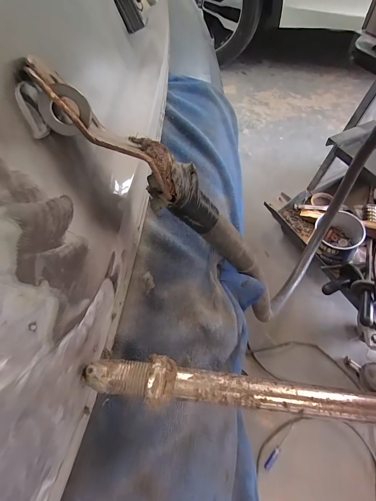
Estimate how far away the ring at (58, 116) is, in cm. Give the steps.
Opposite edges: (38, 109), (91, 109)
Physical size: about 2.7 cm
Size in pixels = 91 - 38 = 53 px
Focal length: about 270 px
Depth = focal length * physical size / size in pixels = 270 * 2.7 / 53 = 13.8 cm
